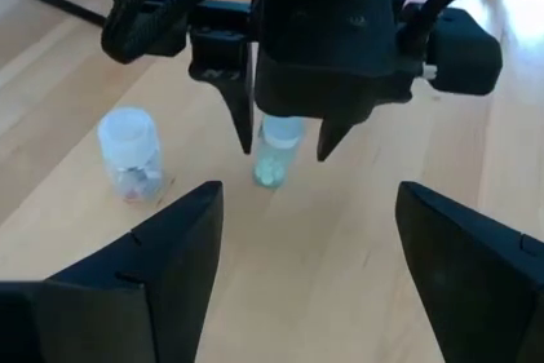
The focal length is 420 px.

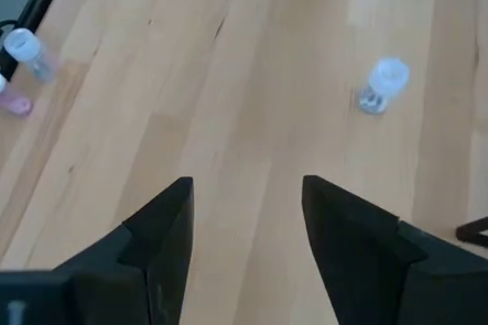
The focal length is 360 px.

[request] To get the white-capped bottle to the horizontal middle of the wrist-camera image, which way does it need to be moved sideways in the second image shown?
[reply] right
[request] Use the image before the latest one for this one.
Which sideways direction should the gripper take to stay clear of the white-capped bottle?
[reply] right
